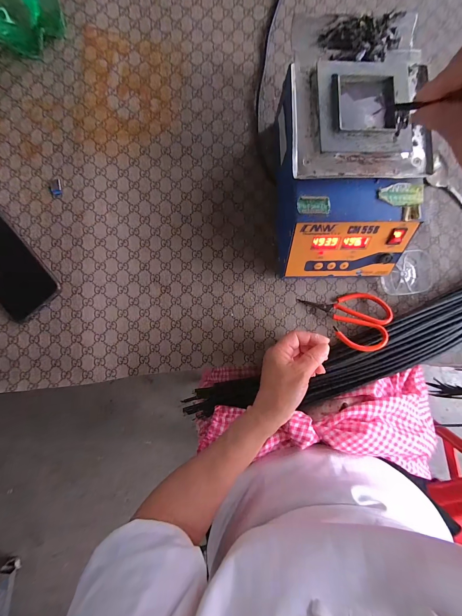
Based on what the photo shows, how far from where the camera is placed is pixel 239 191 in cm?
36.5

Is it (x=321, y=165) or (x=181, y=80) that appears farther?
(x=181, y=80)

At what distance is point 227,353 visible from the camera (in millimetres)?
367

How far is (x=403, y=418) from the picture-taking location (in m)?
0.378

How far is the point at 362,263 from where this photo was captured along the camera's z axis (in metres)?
0.324

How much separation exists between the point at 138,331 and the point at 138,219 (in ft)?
0.520

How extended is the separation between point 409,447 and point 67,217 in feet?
1.854

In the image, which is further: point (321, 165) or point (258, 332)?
point (258, 332)

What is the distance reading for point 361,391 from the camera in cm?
37.5

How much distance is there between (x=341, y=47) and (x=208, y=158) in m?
0.185

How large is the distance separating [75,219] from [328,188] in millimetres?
327

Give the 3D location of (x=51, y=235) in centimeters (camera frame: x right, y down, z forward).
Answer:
(-24.9, -10.0, 35.8)

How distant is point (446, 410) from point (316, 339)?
1249 millimetres

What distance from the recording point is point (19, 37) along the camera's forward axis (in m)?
0.338

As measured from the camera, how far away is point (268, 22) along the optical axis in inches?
14.12

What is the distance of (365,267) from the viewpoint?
0.332m

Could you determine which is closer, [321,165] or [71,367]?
[321,165]

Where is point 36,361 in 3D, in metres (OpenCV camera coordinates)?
(-0.273, 0.075, 0.364)

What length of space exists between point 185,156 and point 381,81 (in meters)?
0.240

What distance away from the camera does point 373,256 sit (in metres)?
0.318

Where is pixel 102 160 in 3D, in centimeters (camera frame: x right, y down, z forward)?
(-17.8, -20.4, 35.8)
